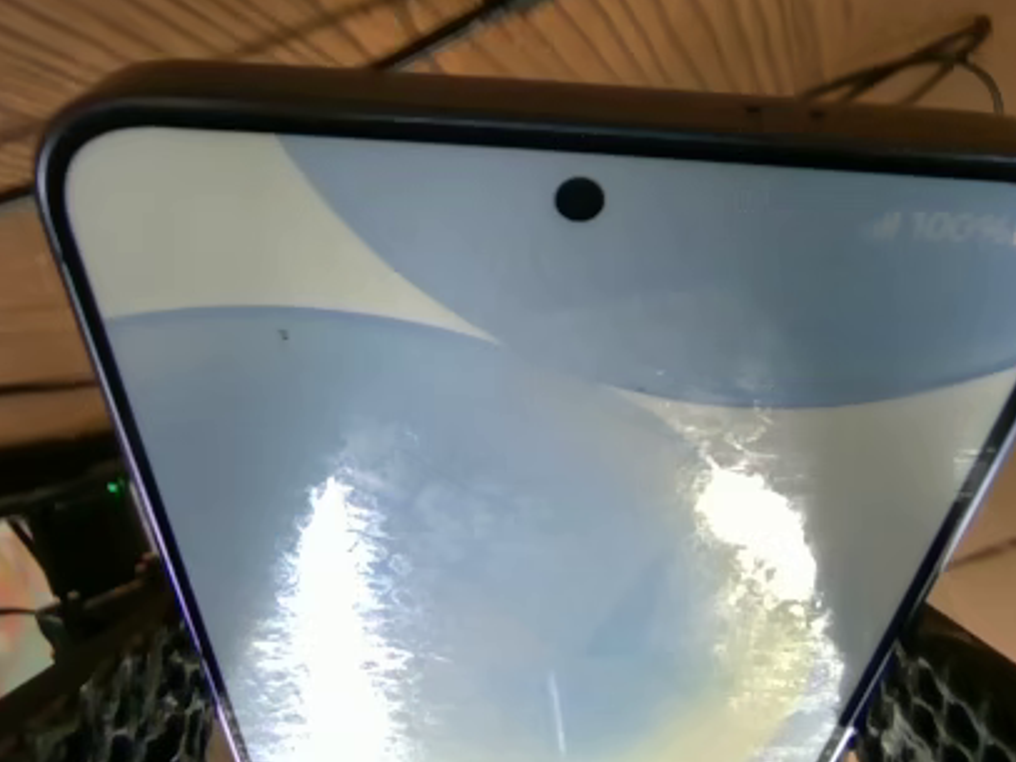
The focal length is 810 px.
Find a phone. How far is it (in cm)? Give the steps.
Position in the image: (580, 356)
Opposite edges: (116, 420), (996, 462)
Size in the image = √((996 - 116)² + (462 - 420)²) = 881 px
True size ≈ 7.6 cm
Depth = focal length × true size / size in the image = 810 × 7.6 / 881 = 7.0 cm
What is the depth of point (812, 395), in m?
0.066
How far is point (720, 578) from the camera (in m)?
0.078
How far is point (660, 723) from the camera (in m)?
0.092
